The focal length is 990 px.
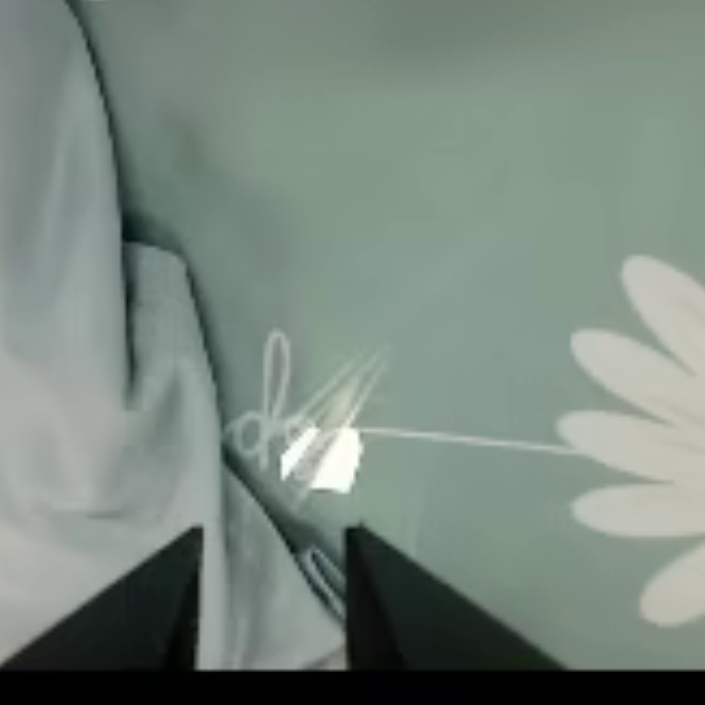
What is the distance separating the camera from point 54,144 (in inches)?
10.44

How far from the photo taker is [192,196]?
0.253 meters

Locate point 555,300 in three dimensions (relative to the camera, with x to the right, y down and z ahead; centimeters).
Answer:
(4.4, -1.1, 22.1)

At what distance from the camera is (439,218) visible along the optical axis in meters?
0.224

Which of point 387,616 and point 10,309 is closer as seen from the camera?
point 387,616

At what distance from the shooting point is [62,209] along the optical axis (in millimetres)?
274

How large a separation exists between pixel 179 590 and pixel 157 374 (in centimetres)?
13.5

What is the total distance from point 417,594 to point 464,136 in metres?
0.100

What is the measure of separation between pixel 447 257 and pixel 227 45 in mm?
70

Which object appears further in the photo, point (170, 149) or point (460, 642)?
point (170, 149)

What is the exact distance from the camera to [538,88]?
201 millimetres

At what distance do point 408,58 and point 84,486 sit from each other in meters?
0.188

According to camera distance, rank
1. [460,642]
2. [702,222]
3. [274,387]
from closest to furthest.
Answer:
[460,642], [702,222], [274,387]

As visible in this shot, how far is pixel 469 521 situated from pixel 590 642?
1.70 inches

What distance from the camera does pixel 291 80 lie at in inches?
8.81

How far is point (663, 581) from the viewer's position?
0.242 meters

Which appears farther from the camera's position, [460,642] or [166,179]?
[166,179]

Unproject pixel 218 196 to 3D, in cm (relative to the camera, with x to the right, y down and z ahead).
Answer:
(-3.4, -3.9, 24.9)

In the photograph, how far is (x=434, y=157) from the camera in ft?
0.714

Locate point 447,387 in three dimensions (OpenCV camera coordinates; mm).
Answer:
(23, 8, 246)

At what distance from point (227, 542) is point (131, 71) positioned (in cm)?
14.5

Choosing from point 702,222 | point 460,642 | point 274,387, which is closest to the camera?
point 460,642

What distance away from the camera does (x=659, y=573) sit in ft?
0.794
